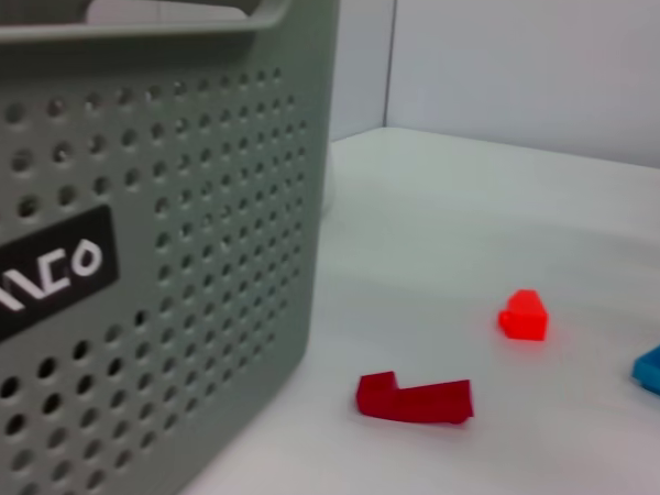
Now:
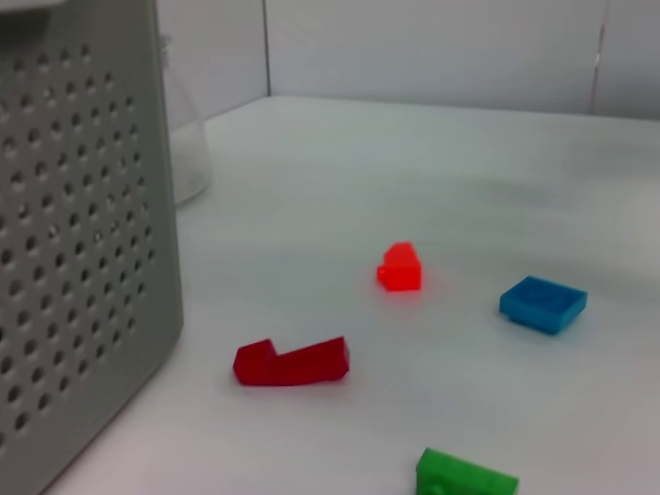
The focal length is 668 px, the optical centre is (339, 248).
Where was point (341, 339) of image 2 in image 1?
[467, 382]
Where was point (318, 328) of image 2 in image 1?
[438, 367]
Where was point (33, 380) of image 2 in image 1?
[186, 382]
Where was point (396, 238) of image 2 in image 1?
[519, 284]
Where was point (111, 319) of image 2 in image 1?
[256, 332]
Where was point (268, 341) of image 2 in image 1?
[392, 373]
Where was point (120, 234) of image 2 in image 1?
[275, 251]
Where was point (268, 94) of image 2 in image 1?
[384, 124]
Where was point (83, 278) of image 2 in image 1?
[240, 290]
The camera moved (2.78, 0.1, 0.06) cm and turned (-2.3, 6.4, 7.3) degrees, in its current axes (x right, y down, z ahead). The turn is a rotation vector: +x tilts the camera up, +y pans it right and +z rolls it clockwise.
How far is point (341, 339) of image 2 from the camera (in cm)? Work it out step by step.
Same point in image 1: (467, 382)
Lens distortion: small
With the camera's turn undone = (467, 382) rotated by (2.3, -6.4, -7.3) degrees = (404, 340)
Shift in x = 404 − 341 = 63 px
Pixels from centre = 404 − 339 = 65 px
Depth = (focal length × move right − pixels from centre × move ahead) ÷ shift = (668 × 2.78 − 65 × 0.06) ÷ 63 = (1857.04 − 3.9) ÷ 63 = 1853.14 ÷ 63 = 29.4 cm
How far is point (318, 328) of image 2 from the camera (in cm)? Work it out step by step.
Same point in image 1: (438, 367)
Lens distortion: small
With the camera's turn undone = (438, 367) rotated by (2.3, -6.4, -7.3) degrees = (375, 330)
Shift in x = 375 − 318 = 57 px
Pixels from centre = 375 − 339 = 36 px
Depth = (focal length × move right − pixels from centre × move ahead) ÷ shift = (668 × 2.78 − 36 × 0.06) ÷ 57 = (1857.04 − 2.16) ÷ 57 = 1854.88 ÷ 57 = 32.5 cm
